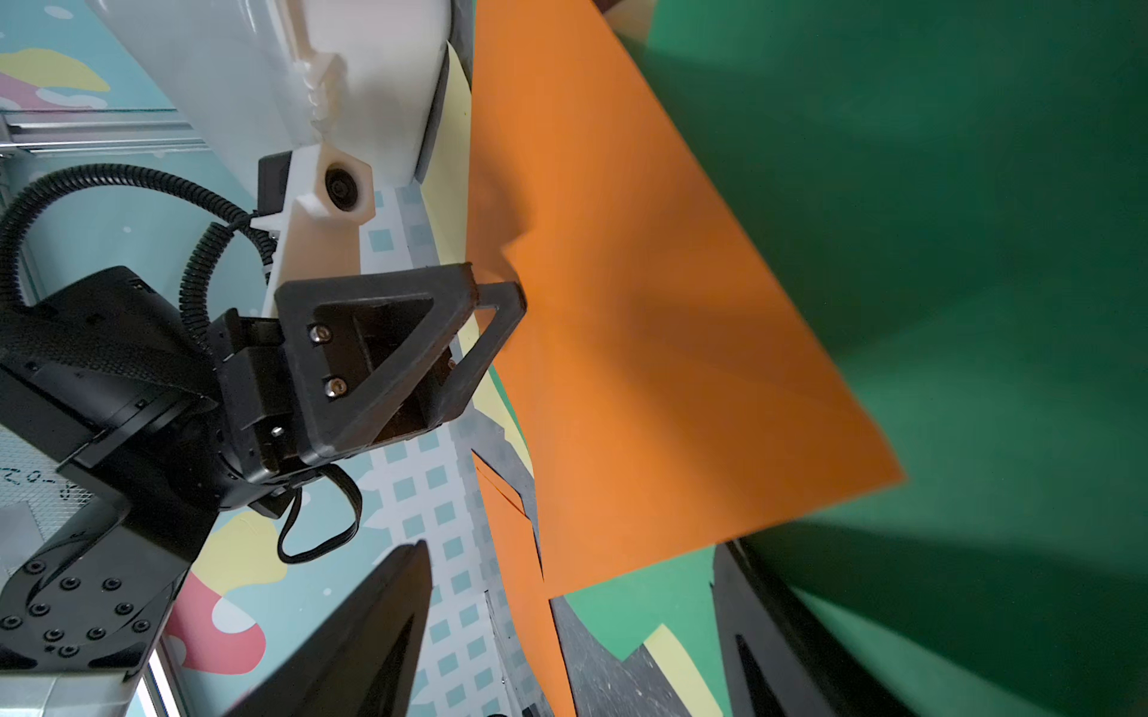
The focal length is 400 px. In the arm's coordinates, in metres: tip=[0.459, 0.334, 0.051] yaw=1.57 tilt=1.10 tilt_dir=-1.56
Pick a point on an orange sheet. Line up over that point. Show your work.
Orange sheet: at (699, 429)
Spot straight below the gripper: (686, 516)
Error right in the image ≈ 0.000 m
Error up in the image ≈ 0.028 m
Image right, in the arm's axes = (cos(yaw), sin(yaw)) = (cos(1.57), sin(1.57)) = (0.001, 1.000)
Image up, in the arm's axes = (-sin(yaw), cos(yaw)) = (-1.000, 0.001)
Move = error right * image right + error up * image up = 0.000 * (0.001, 1.000) + 0.028 * (-1.000, 0.001) = (-0.028, 0.000) m
Target = tip + move = (0.459, 0.334) + (-0.028, 0.000) = (0.431, 0.334) m
Distance to move = sqrt((-0.028)^2 + 0.000^2) = 0.028 m
Already lined up (within 0.02 m)? 0.028 >= 0.02, so no
